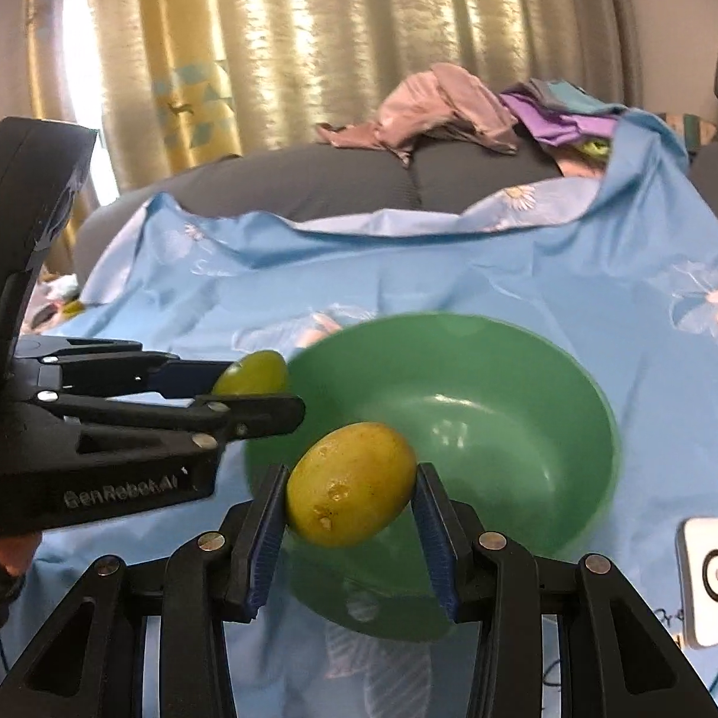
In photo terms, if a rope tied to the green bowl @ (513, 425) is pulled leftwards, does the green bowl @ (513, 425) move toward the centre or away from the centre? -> toward the centre
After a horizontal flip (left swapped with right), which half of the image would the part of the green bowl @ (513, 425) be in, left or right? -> left
